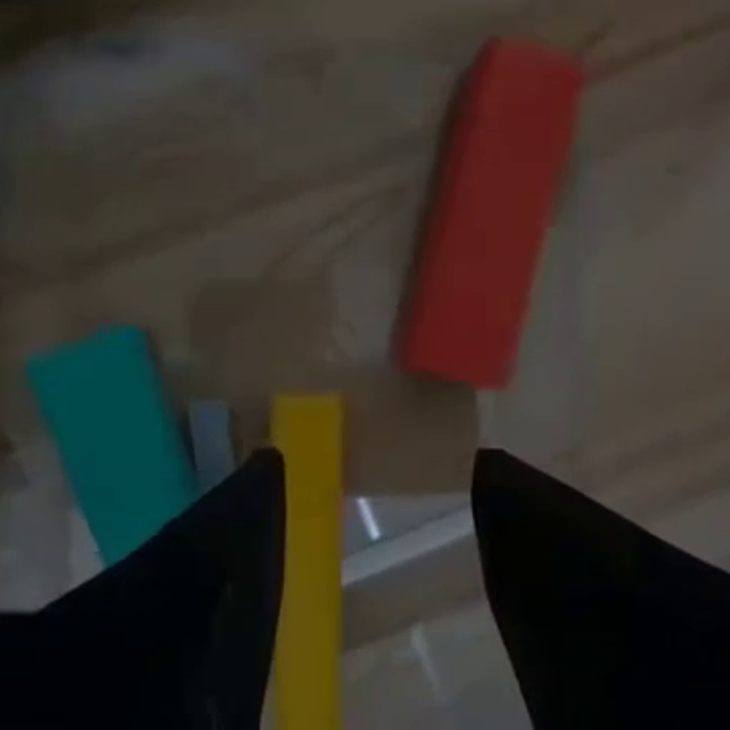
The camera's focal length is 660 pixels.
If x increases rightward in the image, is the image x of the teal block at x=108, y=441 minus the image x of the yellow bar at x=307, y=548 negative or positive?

negative

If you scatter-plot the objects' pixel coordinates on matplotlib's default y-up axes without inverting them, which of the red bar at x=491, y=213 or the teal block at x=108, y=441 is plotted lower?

the red bar

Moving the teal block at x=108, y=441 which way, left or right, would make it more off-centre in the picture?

left

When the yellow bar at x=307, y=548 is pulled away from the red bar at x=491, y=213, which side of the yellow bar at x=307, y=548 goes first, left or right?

left

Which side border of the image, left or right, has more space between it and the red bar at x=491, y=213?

left

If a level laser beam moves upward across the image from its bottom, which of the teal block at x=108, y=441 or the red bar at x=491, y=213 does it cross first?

the teal block

